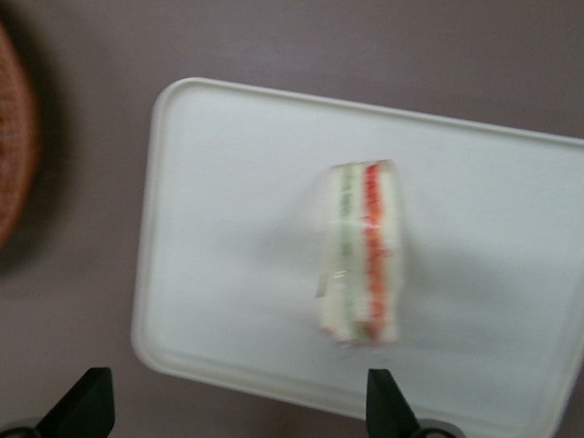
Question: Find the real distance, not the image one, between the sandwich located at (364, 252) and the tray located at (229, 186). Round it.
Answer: 13 cm

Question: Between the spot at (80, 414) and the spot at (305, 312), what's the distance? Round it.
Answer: 27 cm

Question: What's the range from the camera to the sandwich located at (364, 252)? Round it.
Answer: 34 cm

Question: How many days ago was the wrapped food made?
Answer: The photo can't show when it was made, so I can't tell.

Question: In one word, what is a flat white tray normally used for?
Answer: Carrying

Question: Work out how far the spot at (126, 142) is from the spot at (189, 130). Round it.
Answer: 6 cm

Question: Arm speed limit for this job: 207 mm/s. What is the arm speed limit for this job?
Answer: 207 mm/s

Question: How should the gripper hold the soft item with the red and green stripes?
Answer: Grip it gently with light, even pressure so it doesn't get squashed.

